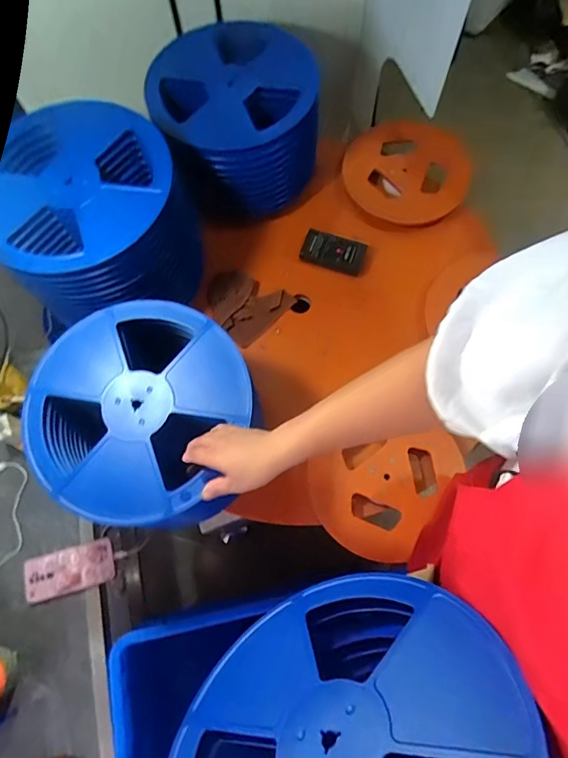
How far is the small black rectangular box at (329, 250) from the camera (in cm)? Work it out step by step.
Edge pixels: (302, 244), (366, 262)
Physical size ≈ 13.9 cm
Size in the image = √((366 − 302)² + (262 − 244)²) = 66 px
Focal length ≈ 470 px
Depth = focal length × physical size / size in the image = 470 × 13.9 / 66 = 99.0 cm
